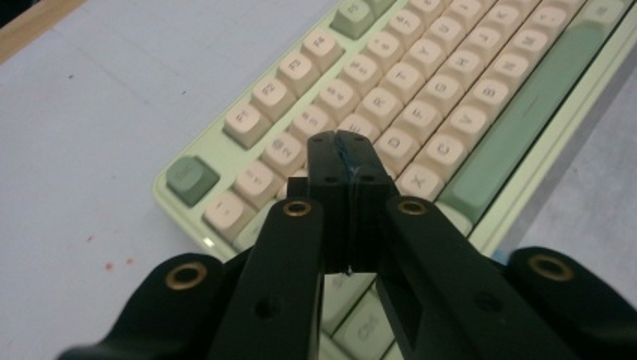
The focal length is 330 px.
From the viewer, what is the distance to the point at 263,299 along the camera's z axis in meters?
0.054

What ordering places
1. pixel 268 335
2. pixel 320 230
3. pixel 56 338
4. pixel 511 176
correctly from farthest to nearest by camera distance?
pixel 56 338 → pixel 511 176 → pixel 320 230 → pixel 268 335

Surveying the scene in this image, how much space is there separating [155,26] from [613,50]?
30.2cm

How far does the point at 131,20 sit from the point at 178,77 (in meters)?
0.091

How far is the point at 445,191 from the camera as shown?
0.137m

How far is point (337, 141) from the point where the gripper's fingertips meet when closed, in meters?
0.012

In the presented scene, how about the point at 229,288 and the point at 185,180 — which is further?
the point at 185,180

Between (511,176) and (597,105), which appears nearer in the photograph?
(511,176)

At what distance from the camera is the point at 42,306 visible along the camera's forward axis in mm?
172

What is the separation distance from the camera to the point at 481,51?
161 millimetres

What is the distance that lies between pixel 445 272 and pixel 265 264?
0.033 metres

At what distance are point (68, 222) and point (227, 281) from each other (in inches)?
7.27

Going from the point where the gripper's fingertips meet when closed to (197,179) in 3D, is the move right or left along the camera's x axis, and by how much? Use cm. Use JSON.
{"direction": "left", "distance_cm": 6.0}

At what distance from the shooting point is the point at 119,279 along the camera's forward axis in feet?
0.565

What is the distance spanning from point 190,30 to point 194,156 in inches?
5.88

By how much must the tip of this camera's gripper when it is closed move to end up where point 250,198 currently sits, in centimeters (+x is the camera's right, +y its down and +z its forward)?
(-3.5, 1.3, 3.5)

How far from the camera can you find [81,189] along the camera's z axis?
203 millimetres

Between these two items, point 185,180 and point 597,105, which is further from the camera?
point 597,105

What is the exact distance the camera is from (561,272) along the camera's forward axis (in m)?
0.063

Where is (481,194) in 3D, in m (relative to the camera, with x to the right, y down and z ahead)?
(0.066, 0.006, 0.132)

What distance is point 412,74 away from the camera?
0.160 meters

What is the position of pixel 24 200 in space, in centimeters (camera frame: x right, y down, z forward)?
(-18.7, 1.3, 20.6)

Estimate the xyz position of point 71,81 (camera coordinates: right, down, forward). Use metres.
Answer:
(-0.191, -0.076, 0.250)

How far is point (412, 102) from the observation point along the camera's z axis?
0.510ft

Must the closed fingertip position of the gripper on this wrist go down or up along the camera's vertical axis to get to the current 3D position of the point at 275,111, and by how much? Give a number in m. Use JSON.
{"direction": "up", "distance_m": 0.029}

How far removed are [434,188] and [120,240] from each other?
0.555 ft

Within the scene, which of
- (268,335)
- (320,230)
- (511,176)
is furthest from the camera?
(511,176)
